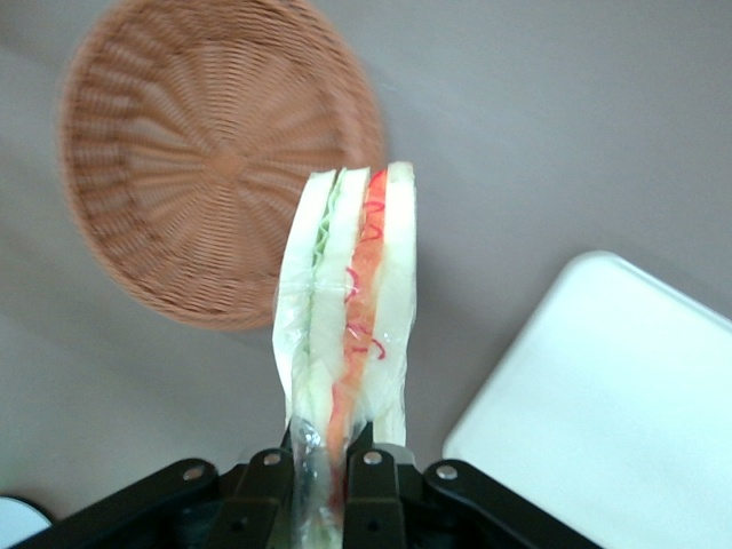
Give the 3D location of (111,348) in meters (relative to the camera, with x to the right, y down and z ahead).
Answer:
(-0.284, 0.075, 0.486)

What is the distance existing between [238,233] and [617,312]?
36.0cm

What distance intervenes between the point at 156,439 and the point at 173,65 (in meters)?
0.40

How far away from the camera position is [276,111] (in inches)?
15.65

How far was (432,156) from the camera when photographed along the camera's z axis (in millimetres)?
399

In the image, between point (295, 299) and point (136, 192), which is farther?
point (136, 192)

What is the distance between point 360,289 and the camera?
6.22 inches

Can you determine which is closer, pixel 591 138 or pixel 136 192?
pixel 591 138

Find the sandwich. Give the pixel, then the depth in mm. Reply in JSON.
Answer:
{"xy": [349, 308], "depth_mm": 156}

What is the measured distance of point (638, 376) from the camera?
411 mm

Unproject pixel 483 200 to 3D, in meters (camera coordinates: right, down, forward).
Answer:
(0.103, -0.072, 0.401)

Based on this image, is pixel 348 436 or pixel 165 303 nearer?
pixel 348 436

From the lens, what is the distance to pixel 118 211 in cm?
42.4

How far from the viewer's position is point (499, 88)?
38.1cm

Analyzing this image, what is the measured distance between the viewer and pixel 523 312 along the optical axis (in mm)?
417

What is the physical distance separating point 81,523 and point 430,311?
14.10 inches

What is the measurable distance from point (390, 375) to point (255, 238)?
0.30m

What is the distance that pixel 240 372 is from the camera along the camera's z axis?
1.542 ft
